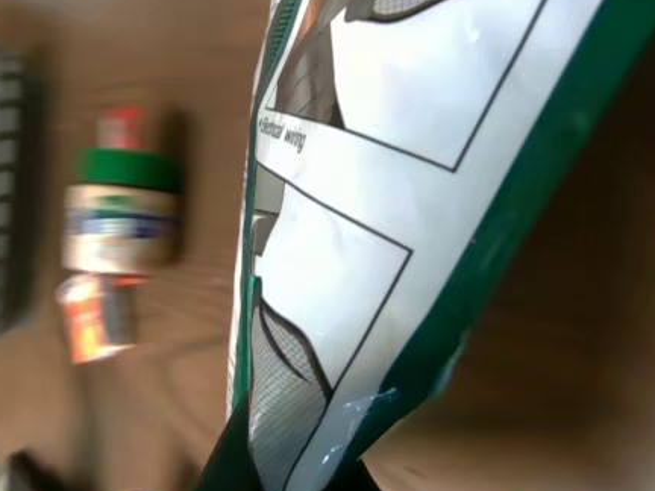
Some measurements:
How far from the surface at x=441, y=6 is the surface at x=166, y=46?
Approx. 36 cm.
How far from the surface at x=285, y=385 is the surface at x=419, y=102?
Approx. 4 cm.
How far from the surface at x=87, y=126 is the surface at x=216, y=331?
Approx. 29 cm.
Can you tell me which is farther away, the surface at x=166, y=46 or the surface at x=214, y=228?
The surface at x=166, y=46.
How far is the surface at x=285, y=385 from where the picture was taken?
Approx. 7 cm.
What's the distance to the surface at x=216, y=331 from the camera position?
Approx. 31 cm.
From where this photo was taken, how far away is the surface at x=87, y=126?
Approx. 47 cm.
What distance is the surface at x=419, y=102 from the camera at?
Approx. 6 cm.
